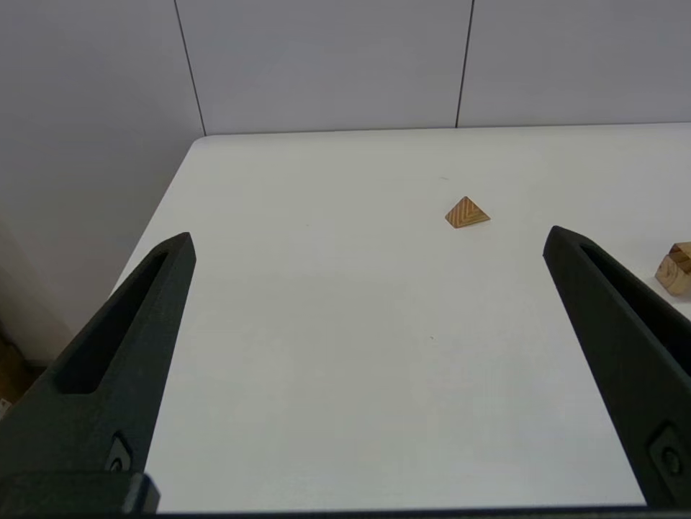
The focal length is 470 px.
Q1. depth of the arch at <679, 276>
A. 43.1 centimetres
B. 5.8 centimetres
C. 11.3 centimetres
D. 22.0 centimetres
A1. A.

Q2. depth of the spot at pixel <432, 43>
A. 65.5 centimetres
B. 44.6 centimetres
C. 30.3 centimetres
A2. A.

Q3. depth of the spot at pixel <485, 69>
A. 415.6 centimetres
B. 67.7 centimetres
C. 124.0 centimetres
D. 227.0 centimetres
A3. B.

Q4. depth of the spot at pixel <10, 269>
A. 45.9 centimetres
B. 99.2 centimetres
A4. B.

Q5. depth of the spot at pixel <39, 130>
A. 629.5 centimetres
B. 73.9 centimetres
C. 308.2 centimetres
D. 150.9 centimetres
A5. B.

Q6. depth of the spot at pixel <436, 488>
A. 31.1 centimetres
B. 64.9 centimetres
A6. A.

